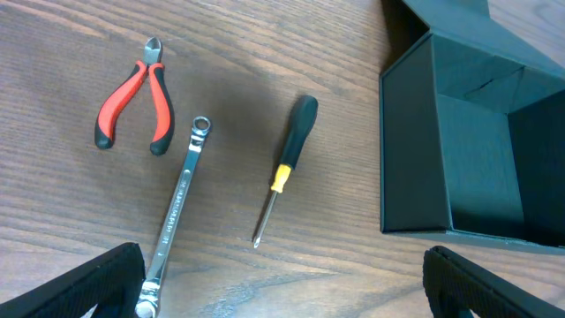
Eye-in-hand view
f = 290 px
further back: the spot at pixel (x=553, y=79) or the spot at pixel (x=13, y=153) - The spot at pixel (x=553, y=79)
excess range of the spot at pixel (x=542, y=180) relative to the spot at pixel (x=170, y=94) - 7 centimeters
depth to the spot at pixel (x=348, y=55) - 33 centimeters
camera-to-spot at pixel (x=457, y=192) distance - 32 centimeters
camera-to-spot at pixel (x=509, y=229) distance - 32 centimeters
